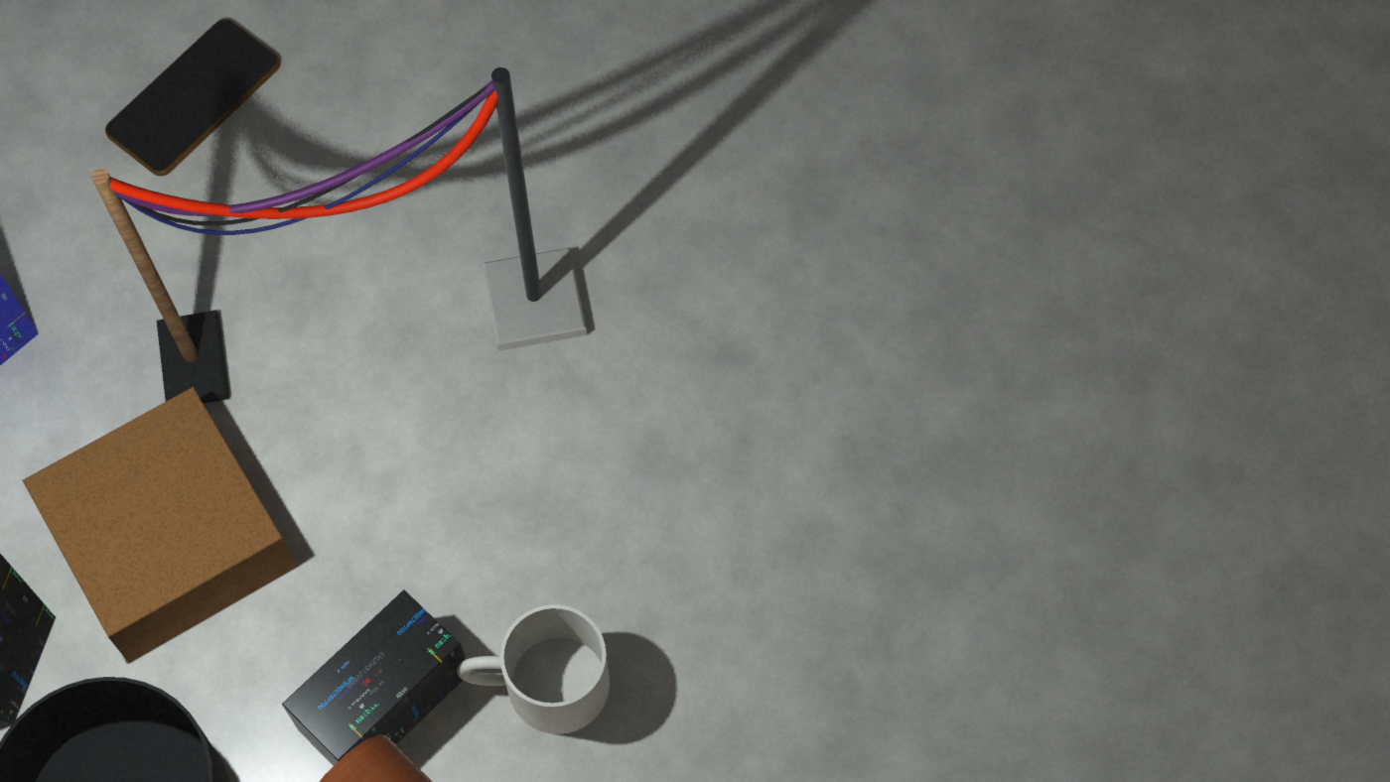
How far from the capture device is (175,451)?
1.767m

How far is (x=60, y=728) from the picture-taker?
171.5 cm

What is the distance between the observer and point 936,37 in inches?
79.12

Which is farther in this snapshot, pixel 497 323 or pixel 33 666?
pixel 497 323

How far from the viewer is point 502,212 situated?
1936 millimetres

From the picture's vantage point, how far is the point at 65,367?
1876 mm

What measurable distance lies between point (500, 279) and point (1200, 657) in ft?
2.187

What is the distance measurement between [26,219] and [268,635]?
1.486 ft

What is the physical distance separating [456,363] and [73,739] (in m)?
0.438

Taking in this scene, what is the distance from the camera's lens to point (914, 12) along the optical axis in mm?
2020

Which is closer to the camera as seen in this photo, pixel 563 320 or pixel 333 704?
pixel 333 704

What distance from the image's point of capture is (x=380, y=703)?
167.4 cm

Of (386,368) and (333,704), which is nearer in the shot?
(333,704)

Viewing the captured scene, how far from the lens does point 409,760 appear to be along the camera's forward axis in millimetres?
1195

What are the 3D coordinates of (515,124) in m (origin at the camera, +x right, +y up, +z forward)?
(-0.132, 0.197, 1.621)

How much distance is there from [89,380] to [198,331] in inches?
3.97

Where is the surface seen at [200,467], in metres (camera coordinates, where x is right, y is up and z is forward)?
(-0.398, -0.062, 1.762)
